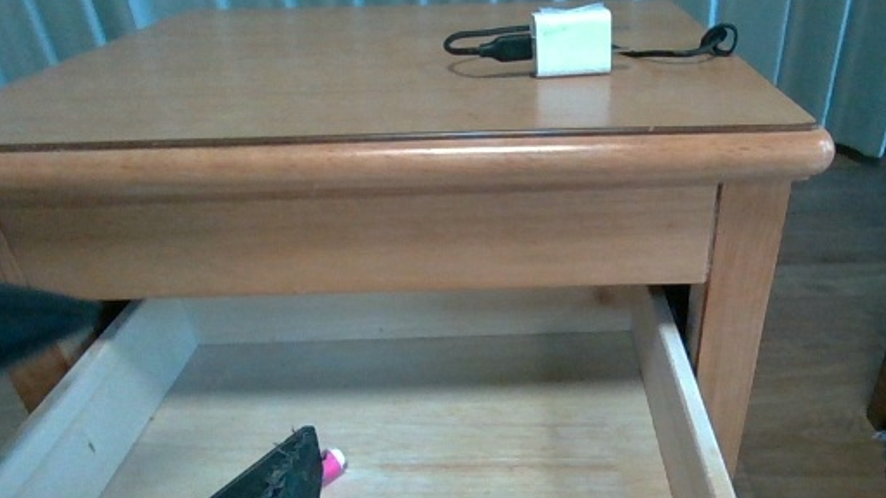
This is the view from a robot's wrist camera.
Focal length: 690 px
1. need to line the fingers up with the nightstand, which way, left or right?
right
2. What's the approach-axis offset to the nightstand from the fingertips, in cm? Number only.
26.3
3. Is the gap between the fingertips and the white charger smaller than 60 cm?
yes
